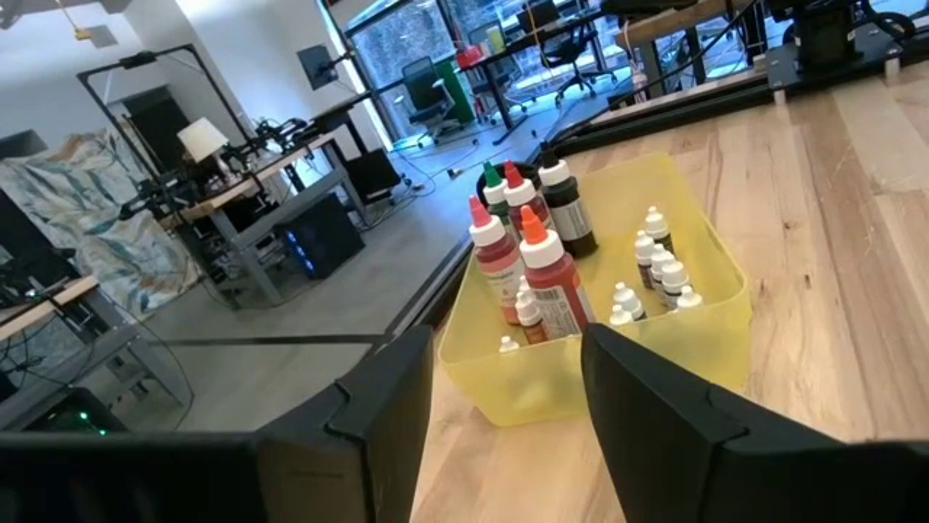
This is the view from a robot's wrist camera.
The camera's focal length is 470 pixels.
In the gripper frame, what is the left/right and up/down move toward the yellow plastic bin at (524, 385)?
right by 2.5 cm, then down by 11.4 cm
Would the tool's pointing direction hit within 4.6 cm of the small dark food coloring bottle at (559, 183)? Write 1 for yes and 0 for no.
0
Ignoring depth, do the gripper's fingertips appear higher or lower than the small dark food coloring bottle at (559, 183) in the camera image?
lower
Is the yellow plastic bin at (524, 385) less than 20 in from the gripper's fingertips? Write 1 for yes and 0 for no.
1
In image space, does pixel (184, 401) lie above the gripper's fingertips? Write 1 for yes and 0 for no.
0
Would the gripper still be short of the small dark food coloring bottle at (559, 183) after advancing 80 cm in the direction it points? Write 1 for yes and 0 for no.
0
